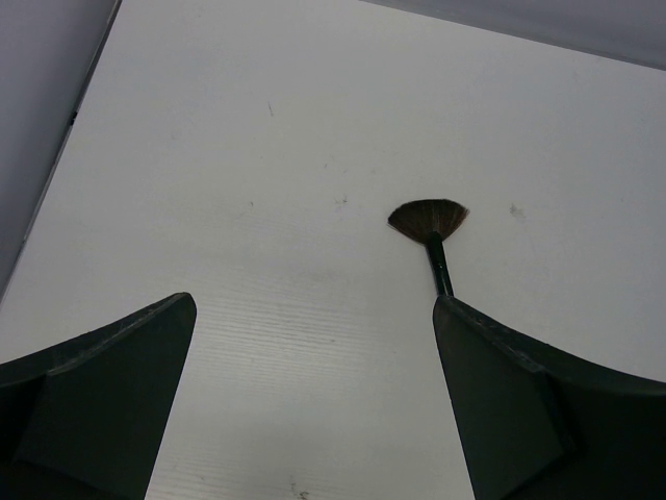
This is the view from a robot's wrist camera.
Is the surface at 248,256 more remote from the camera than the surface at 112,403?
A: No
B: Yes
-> B
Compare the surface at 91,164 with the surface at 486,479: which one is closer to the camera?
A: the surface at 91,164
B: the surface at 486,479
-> B
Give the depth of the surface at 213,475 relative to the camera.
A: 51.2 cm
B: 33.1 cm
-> B
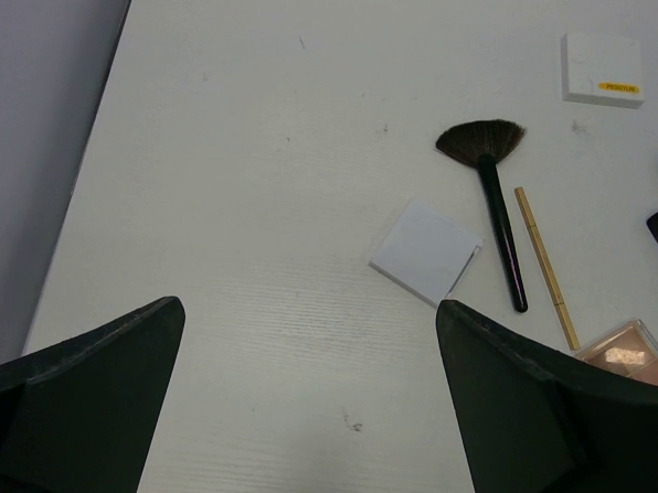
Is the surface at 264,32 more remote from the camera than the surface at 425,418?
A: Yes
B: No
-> A
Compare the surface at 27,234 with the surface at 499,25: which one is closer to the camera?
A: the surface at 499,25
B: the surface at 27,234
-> B
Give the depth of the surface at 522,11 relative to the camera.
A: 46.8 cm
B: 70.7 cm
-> A
